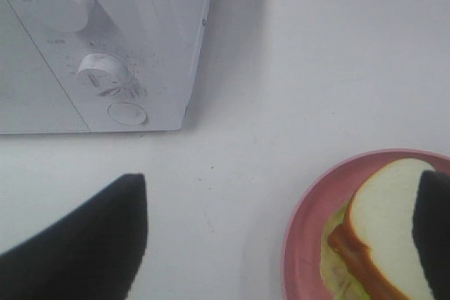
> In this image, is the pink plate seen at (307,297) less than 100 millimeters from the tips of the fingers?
No.
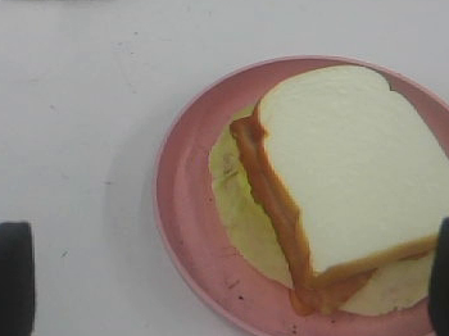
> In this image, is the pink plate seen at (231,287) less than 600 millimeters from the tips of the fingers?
Yes.
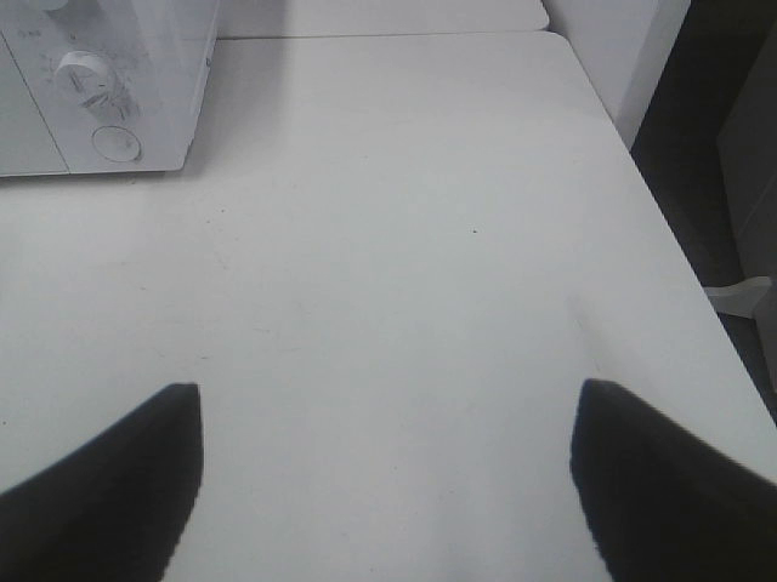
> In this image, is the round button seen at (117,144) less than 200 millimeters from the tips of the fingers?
No.
